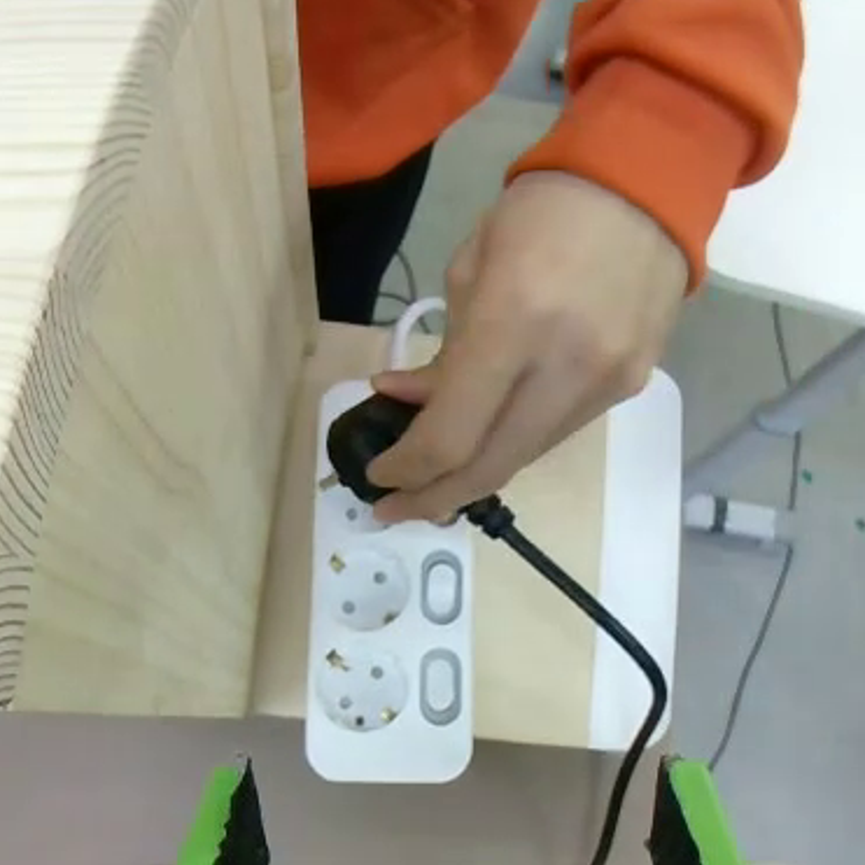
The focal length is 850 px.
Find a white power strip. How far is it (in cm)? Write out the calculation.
Pixel: (395, 660)
Opposite edges: (313, 582), (472, 582)
Apparent span = 472 - 313 = 159 px
Actual span ≈ 6.7 cm
Depth = focal length * actual span / apparent span = 850 * 6.7 / 159 = 35.8 cm
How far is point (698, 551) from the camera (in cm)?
141.8
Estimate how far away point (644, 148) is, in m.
0.24
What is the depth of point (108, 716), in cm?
41.5
